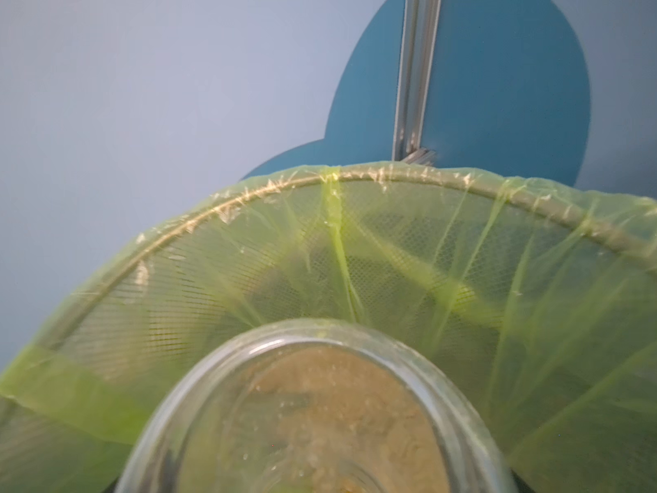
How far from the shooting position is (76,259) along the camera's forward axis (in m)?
0.26

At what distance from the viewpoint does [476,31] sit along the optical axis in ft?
1.22

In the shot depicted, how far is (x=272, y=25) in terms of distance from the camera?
0.28 m

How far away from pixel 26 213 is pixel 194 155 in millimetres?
149

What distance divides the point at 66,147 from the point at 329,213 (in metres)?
0.24

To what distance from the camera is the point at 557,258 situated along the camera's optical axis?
117 mm

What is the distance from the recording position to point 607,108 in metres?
0.34

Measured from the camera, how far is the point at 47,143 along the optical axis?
0.21m

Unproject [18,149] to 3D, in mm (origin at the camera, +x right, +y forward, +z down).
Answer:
(-242, 203, -71)

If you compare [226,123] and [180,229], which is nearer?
[180,229]

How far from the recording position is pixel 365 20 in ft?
1.12

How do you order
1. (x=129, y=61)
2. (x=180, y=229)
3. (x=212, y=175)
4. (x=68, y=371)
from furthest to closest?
(x=212, y=175) → (x=129, y=61) → (x=180, y=229) → (x=68, y=371)

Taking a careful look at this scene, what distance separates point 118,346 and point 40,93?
0.21 metres

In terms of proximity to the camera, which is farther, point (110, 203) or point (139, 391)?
point (110, 203)

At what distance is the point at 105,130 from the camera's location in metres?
0.23

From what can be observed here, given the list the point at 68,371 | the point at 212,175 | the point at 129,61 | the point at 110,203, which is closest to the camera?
the point at 68,371

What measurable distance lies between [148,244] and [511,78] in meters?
0.44

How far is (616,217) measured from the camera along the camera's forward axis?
10.6 centimetres

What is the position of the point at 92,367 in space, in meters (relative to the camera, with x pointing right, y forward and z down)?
(-0.098, 0.104, 0.047)

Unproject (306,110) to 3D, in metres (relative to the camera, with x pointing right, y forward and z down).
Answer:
(-0.029, 0.351, -0.155)

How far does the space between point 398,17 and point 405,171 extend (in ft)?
1.07

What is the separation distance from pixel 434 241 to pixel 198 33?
261mm

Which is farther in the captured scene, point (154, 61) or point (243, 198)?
point (154, 61)
